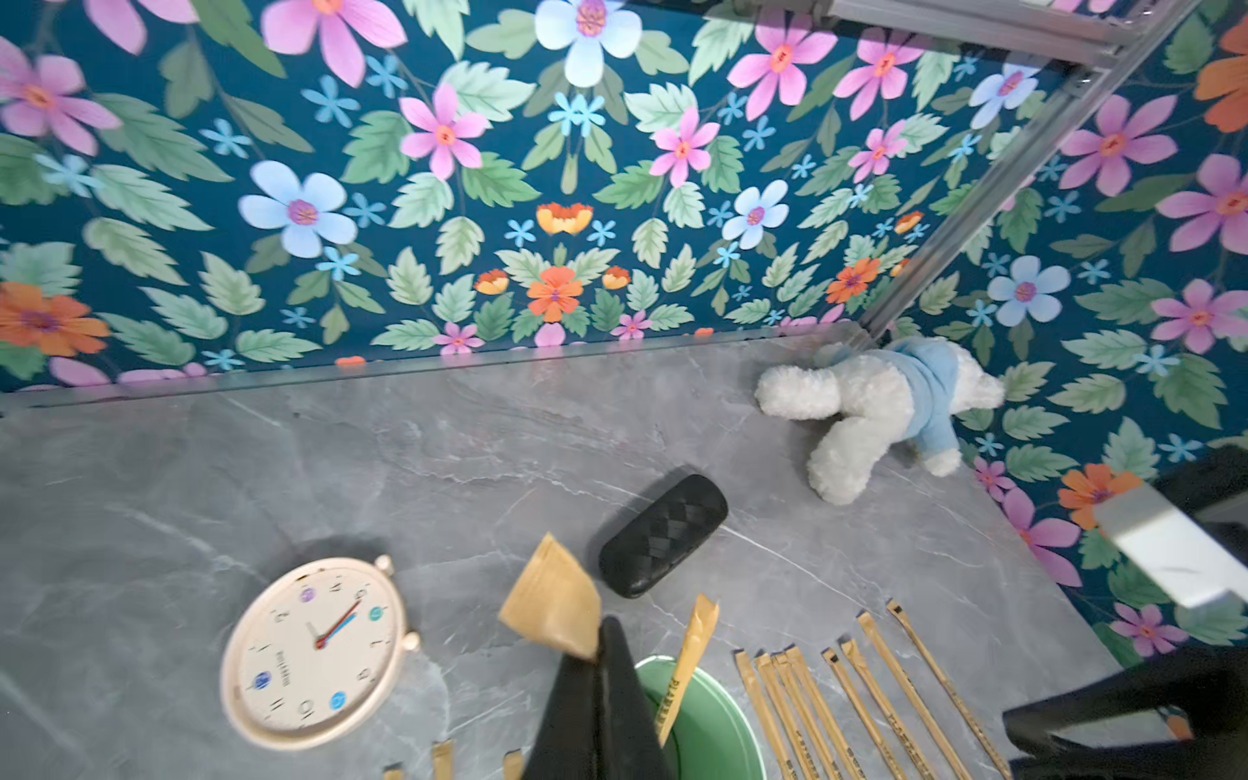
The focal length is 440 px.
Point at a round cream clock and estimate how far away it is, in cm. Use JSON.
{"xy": [322, 637], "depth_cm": 34.3}
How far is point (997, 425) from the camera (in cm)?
64.2
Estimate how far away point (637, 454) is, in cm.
53.2
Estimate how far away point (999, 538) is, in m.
0.568
